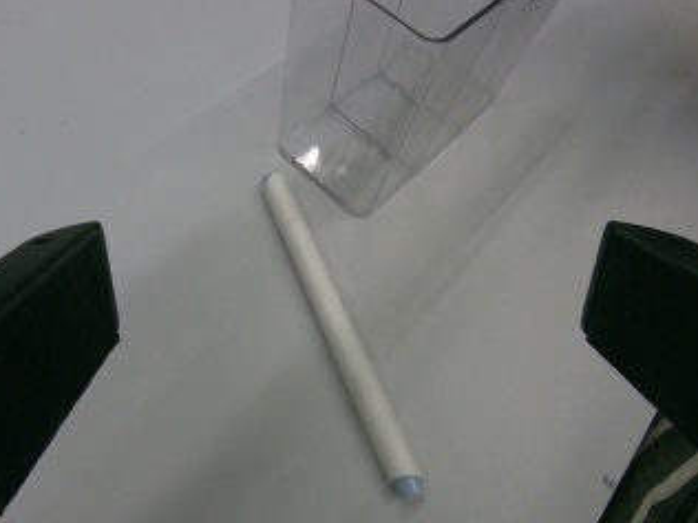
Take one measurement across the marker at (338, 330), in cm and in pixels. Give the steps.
Physical span ~ 14.6 cm
Edges: (269, 174), (413, 497)
Span in the image = sqrt((413 - 269)**2 + (497 - 174)**2) = 354 px
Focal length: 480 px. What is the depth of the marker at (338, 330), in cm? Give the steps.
Distance from the camera = focal length * physical span / span in the image = 480 * 14.6 / 354 = 19.8 cm
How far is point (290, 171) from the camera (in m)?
0.24
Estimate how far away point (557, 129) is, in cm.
27.7
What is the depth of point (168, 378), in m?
0.19
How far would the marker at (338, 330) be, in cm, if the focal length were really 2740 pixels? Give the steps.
Distance from the camera = focal length * physical span / span in the image = 2740 * 14.6 / 354 = 113.0 cm
